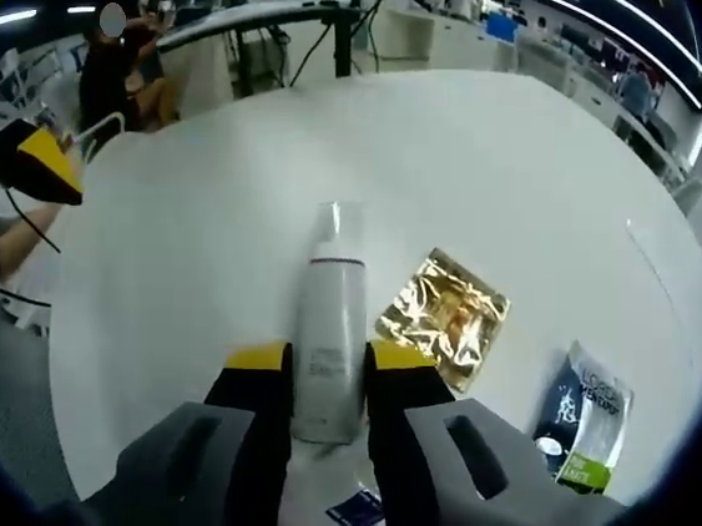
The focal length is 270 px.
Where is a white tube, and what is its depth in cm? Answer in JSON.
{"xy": [331, 335], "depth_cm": 10.5}
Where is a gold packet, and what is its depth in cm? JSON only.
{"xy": [448, 313], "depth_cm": 13.1}
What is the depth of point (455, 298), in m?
0.136
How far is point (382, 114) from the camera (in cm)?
28.3
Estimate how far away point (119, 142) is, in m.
0.291
